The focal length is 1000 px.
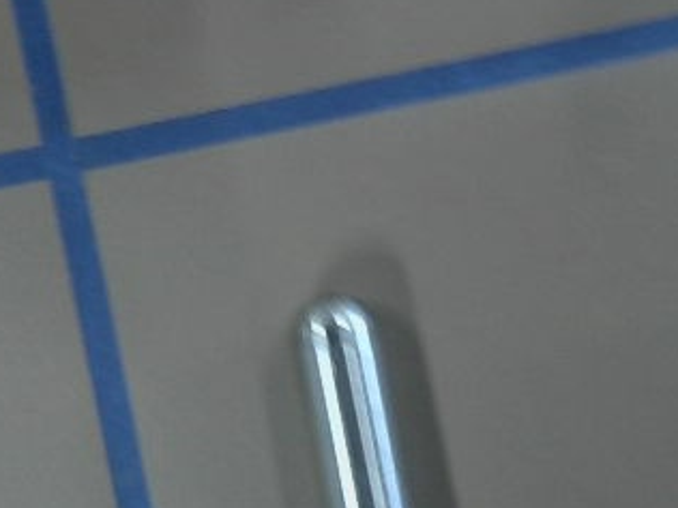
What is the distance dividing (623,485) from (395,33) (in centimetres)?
14.5

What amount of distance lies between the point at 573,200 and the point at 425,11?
0.069m

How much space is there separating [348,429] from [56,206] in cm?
10.5

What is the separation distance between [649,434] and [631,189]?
7.0cm

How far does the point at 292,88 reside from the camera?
0.284m

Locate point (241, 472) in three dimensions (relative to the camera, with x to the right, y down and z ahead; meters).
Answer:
(-0.028, 0.062, 0.292)

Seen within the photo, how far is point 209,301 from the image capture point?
0.950ft

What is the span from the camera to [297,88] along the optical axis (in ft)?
0.932

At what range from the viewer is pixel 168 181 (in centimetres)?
28.8

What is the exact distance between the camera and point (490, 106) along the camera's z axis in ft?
0.924

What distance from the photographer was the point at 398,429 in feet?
0.910

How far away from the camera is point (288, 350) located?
28.9cm

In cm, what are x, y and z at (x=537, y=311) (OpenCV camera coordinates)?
(5.7, 1.7, 28.5)

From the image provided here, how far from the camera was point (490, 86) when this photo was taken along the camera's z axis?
0.281 meters

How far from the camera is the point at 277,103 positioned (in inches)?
11.21

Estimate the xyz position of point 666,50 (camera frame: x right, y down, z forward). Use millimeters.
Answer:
(93, -58, 278)

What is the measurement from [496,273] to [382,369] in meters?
0.043

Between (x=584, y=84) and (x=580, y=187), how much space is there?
0.097 feet
